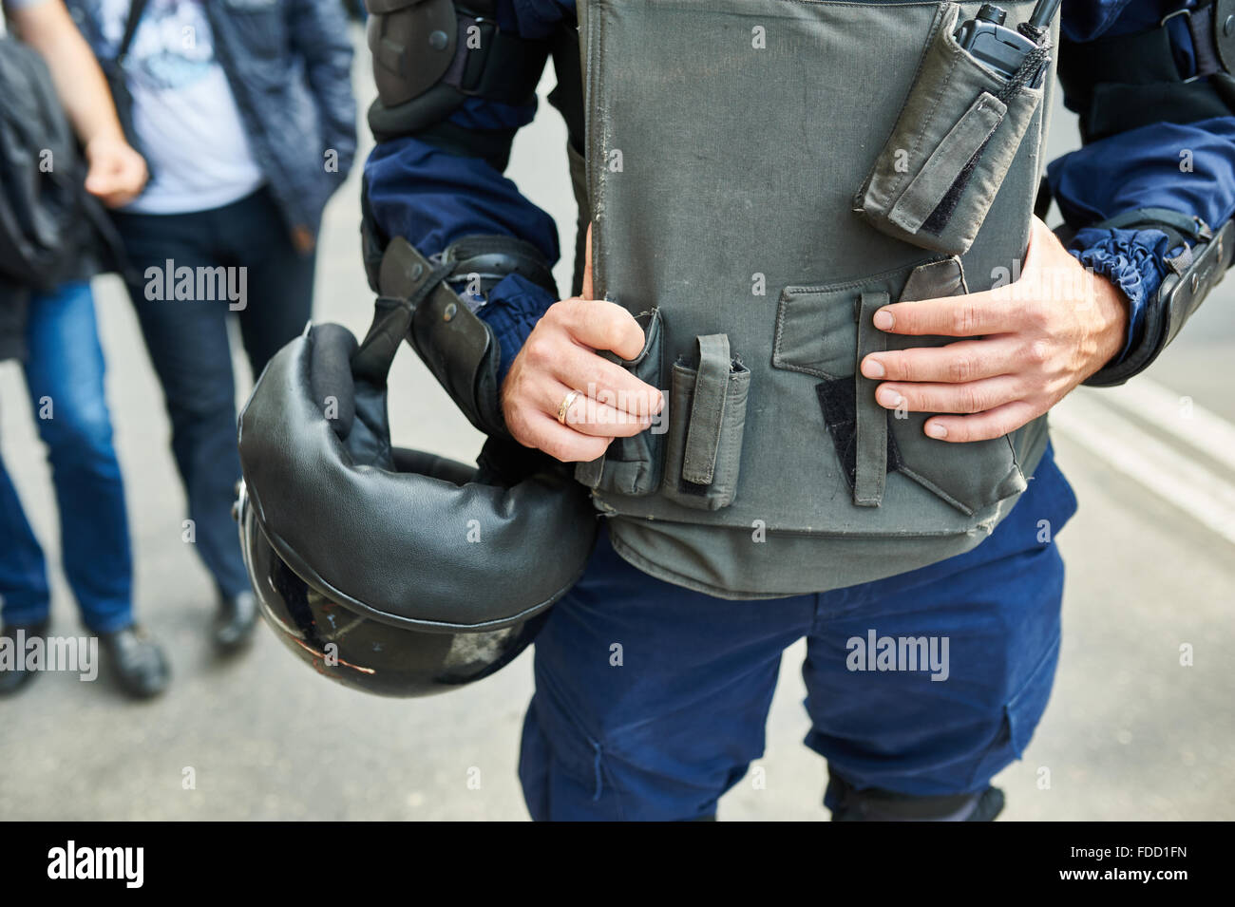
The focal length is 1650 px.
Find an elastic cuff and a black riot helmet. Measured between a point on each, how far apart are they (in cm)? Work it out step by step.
Elastic cuff: pixel (1125, 268), depth ≈ 109.7 cm
Black riot helmet: pixel (393, 524), depth ≈ 108.5 cm
Offset across the image ≈ 51.3 cm
Depth offset = 109.7 − 108.5 = 1.2 cm
Straight-line distance = √(offset across the image² + depth offset²) = √(51.3² + 1.2²) = 51.3 cm
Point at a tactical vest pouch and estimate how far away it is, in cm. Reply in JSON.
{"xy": [856, 401], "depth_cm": 106.6}
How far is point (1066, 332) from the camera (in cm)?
106.5
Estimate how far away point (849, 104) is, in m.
0.995
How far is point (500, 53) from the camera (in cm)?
114.9
